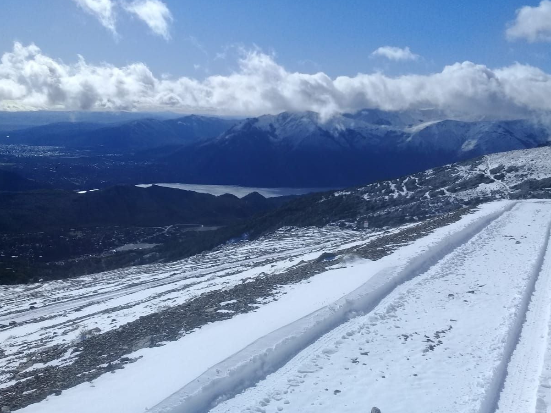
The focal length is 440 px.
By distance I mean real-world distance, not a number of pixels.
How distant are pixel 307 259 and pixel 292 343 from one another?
14636mm

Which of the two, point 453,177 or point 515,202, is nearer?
point 515,202

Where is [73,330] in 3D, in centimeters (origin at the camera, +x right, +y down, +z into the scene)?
(-811, 496, 1762)

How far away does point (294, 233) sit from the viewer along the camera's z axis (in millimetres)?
47319

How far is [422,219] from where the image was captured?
40.5 metres

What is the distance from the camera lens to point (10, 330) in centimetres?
2243

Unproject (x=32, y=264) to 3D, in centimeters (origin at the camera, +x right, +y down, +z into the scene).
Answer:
(-3764, 895, 6791)

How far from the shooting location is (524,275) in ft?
52.6

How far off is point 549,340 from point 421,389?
420 cm

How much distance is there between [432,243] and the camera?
1990 cm

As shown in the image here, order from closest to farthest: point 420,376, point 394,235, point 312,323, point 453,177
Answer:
point 420,376 < point 312,323 < point 394,235 < point 453,177

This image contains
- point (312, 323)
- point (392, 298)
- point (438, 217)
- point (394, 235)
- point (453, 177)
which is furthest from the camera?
point (453, 177)

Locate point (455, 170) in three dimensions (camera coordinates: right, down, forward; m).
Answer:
(23.88, -4.74, 58.28)

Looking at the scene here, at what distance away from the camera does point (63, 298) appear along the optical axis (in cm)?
3117

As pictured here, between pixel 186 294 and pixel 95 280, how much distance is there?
2349 cm

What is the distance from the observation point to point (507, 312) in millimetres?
12582

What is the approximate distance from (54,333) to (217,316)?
31.4 feet

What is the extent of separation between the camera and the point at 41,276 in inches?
2326

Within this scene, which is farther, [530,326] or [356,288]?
[356,288]

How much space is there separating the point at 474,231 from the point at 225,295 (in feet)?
48.3

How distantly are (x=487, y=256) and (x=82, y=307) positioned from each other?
71.6 feet

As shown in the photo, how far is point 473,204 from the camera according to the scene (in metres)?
40.5
